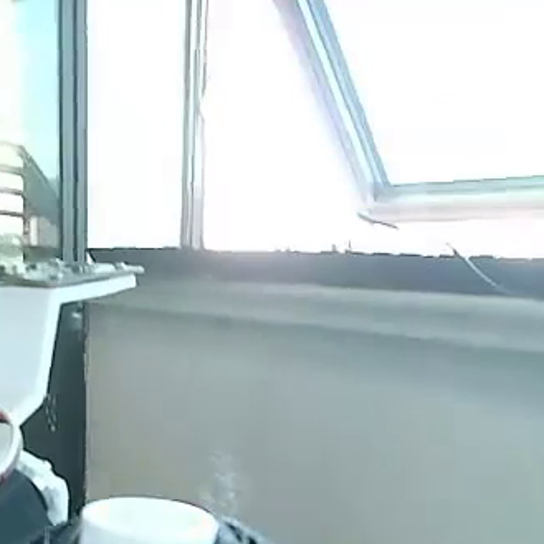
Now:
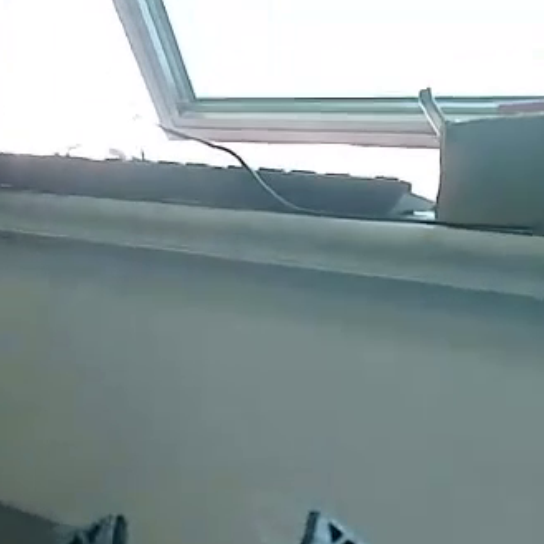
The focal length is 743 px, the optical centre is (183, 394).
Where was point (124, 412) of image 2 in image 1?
[333, 483]
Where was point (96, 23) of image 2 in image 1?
[300, 128]
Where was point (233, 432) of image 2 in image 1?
[445, 505]
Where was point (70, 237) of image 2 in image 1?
[286, 322]
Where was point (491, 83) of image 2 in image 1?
out of view
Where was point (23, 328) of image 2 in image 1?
[238, 403]
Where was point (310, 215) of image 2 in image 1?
[524, 299]
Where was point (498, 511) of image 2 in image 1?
out of view
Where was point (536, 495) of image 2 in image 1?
out of view
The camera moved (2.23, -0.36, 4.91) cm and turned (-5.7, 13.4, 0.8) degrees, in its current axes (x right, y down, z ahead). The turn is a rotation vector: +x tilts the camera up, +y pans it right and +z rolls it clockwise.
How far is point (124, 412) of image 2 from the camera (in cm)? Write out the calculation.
In image 1: (333, 483)
Lens distortion: small
Without the rotation = (333, 483) rotated by (5.7, -13.4, -0.8) degrees = (157, 407)
Disparity in x = 157 − 124 = 33 px
Pixels from centre = 157 − 183 = -26 px
Depth = (focal length × move right − pixels from centre × move ahead) ÷ disparity = (743 × 2.23 − (-26) × 4.91) ÷ 33 = (1656.89 − (-127.66)) ÷ 33 = 1784.55 ÷ 33 = 54.1 cm
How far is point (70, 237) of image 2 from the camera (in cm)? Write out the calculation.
In image 1: (286, 322)
Lens distortion: small
Without the rotation = (286, 322) rotated by (5.7, -13.4, -0.8) degrees = (110, 246)
Disparity in x = 110 − 70 = 40 px
Pixels from centre = 110 − 183 = -73 px
Depth = (focal length × move right − pixels from centre × move ahead) ÷ disparity = (743 × 2.23 − (-73) × 4.91) ÷ 40 = (1656.89 − (-358.43)) ÷ 40 = 2015.32 ÷ 40 = 50.4 cm
